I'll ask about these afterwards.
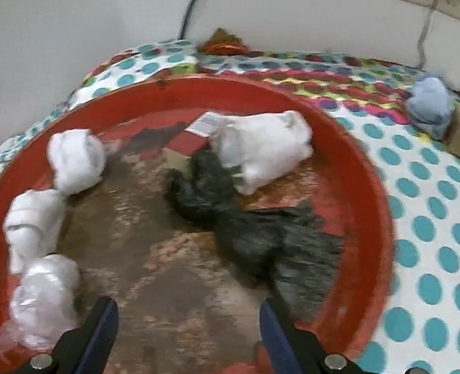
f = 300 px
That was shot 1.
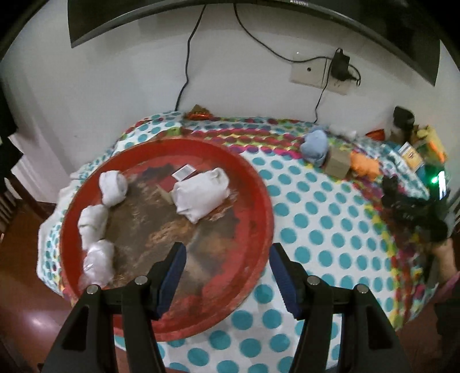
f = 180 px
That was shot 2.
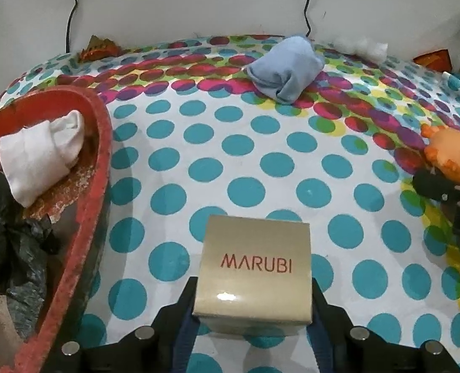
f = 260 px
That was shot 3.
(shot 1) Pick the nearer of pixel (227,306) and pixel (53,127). Pretty sure it's pixel (227,306).
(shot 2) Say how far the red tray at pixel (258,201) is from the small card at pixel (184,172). 119 mm or so.
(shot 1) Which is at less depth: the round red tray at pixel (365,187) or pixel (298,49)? the round red tray at pixel (365,187)
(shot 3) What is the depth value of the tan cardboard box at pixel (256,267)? Approximately 89 mm.
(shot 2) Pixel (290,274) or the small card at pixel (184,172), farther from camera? That's the small card at pixel (184,172).
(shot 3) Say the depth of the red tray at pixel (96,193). It's 124 mm away.
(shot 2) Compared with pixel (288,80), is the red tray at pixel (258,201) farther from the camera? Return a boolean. False
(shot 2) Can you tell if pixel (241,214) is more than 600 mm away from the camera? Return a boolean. False
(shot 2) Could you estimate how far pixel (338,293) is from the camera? That's 64 mm.
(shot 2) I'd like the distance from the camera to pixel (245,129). It's about 394 mm away.
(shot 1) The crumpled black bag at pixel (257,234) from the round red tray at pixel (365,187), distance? Looks like 90 mm.
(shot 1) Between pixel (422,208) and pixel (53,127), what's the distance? Best guess: 359 mm.
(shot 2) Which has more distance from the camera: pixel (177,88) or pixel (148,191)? Pixel (177,88) is more distant.
